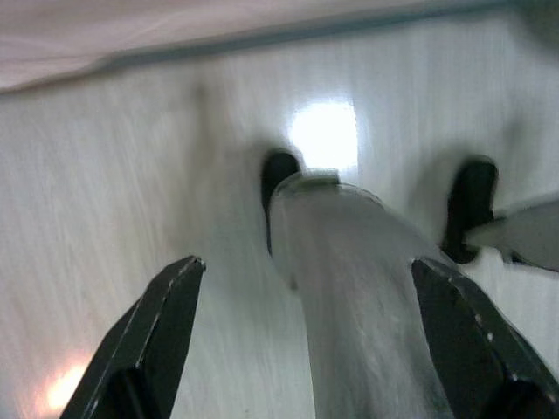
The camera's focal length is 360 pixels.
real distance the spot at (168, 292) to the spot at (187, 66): 0.532 m
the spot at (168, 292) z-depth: 0.084 m
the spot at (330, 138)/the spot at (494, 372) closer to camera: the spot at (494, 372)
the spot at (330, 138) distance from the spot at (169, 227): 0.308 m
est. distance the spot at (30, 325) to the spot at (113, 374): 0.757 m
